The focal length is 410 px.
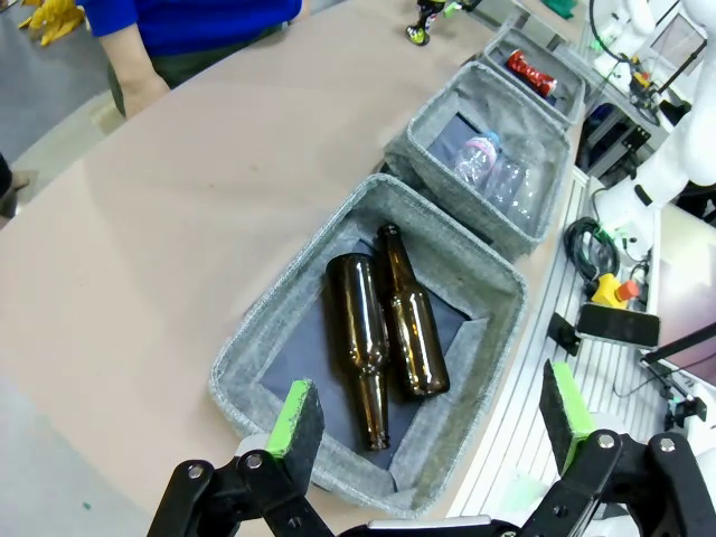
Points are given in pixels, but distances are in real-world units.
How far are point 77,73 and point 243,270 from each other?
6.232ft

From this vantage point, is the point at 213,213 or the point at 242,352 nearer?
the point at 242,352

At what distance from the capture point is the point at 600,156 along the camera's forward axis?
2123mm

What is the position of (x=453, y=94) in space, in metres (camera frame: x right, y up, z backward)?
(0.159, 0.300, -0.620)

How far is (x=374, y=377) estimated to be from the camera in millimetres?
374

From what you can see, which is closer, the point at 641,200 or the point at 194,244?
the point at 194,244

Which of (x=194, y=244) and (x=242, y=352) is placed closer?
(x=242, y=352)

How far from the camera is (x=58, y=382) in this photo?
0.314 m

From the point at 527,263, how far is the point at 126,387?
1.774ft

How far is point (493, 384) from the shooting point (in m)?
0.370

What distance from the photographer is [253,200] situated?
46.9cm

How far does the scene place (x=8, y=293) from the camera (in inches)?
12.75

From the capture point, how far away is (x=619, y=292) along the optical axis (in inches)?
28.23

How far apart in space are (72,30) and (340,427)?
8.184 ft

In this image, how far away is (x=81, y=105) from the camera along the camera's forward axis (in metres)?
1.417

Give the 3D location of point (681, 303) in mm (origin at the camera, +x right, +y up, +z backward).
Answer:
(798, -72, -775)

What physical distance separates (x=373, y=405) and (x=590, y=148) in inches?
96.99

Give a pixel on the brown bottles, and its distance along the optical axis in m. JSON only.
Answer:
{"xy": [415, 337], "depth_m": 0.394}
